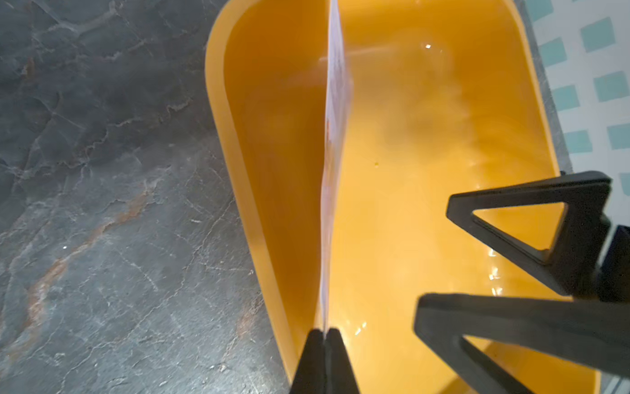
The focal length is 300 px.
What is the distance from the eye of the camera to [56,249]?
0.561 feet

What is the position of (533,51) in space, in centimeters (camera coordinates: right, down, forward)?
(28.4, -17.7, 37.6)

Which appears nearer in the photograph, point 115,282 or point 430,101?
point 115,282

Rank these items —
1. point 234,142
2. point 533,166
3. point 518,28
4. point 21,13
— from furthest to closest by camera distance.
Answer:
point 533,166 → point 518,28 → point 21,13 → point 234,142

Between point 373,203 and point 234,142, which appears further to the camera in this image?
point 373,203

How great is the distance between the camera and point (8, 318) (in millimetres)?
164

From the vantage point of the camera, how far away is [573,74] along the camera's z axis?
0.378 meters

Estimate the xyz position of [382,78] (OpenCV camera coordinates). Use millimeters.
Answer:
(59, -96, 254)

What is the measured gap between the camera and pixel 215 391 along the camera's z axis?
20.5 cm

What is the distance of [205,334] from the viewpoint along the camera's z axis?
20.2 centimetres

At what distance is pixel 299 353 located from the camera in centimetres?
15.4

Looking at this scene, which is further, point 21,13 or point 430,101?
point 430,101

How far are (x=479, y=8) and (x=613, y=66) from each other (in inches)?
10.00

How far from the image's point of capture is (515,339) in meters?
0.099

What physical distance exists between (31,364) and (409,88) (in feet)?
1.003

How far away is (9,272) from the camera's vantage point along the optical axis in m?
0.164

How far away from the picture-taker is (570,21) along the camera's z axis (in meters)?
0.358

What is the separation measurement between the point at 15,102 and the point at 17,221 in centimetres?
5.9

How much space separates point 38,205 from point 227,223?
0.327 ft

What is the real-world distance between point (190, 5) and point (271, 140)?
0.099m

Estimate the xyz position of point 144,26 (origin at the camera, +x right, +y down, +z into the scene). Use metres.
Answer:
(-0.107, -0.101, 0.186)

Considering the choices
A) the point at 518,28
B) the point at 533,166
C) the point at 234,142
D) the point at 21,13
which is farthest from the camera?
the point at 533,166

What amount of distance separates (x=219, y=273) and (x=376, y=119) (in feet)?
0.540
